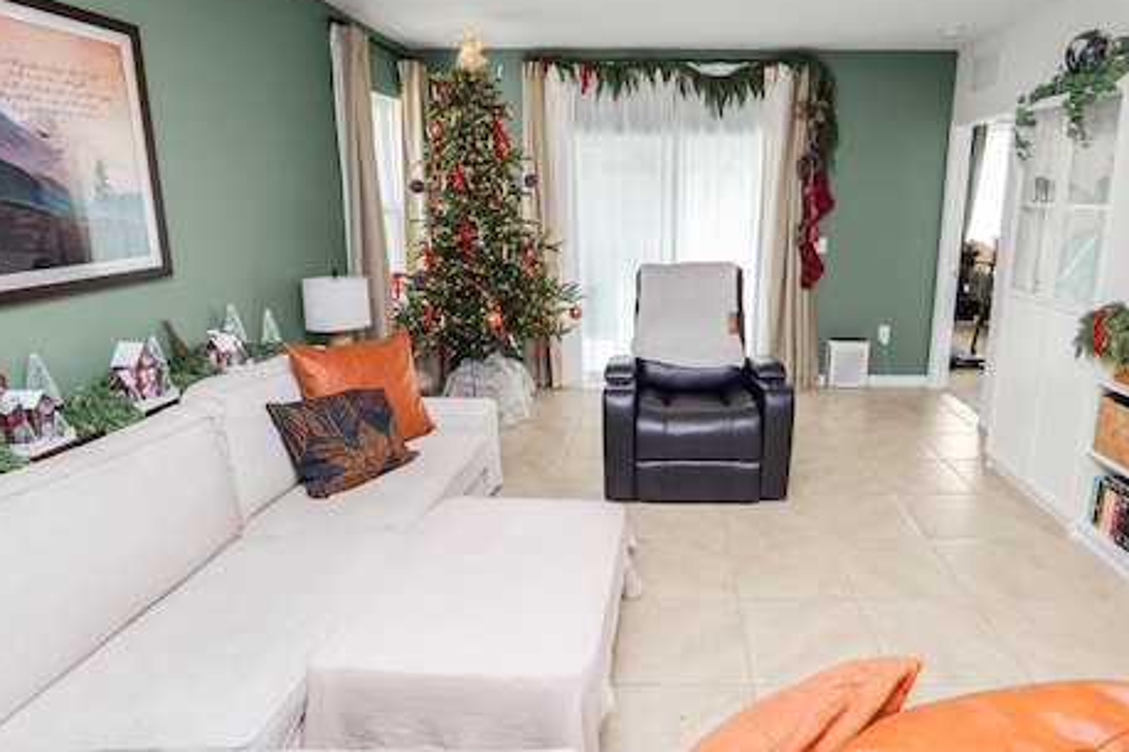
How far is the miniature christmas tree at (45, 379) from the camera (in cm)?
193.0
